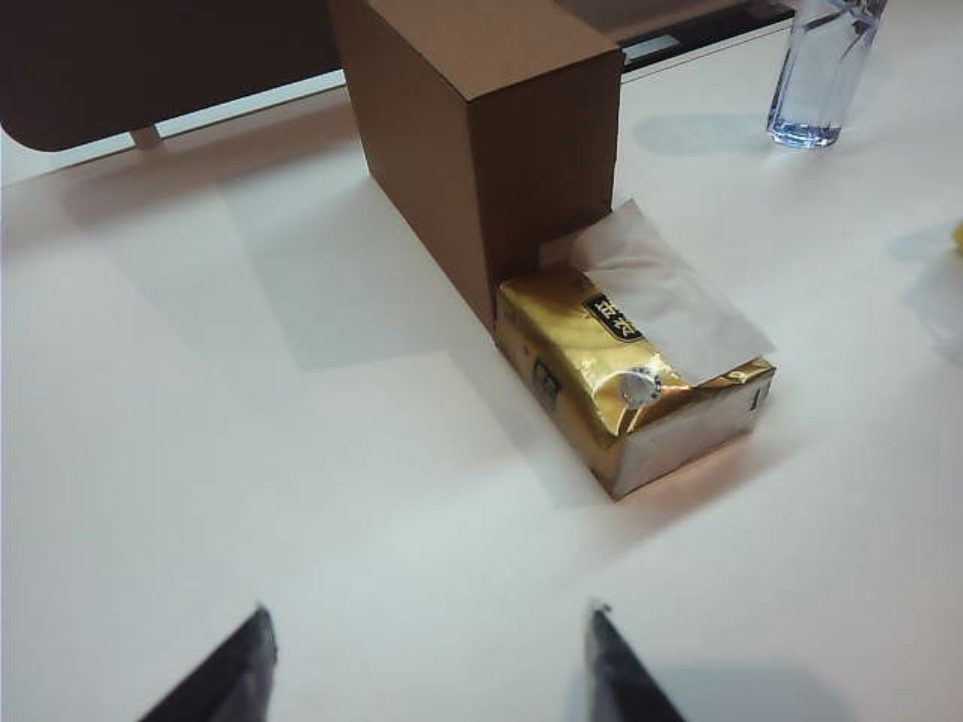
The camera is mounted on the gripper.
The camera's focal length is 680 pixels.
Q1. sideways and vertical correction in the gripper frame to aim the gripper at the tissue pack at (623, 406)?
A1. Right 7.2 cm and down 10.6 cm

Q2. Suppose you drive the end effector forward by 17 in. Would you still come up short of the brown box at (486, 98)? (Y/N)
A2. N

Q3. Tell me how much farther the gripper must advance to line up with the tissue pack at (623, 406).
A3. About 22.6 cm

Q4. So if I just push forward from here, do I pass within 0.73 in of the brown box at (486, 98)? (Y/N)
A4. N

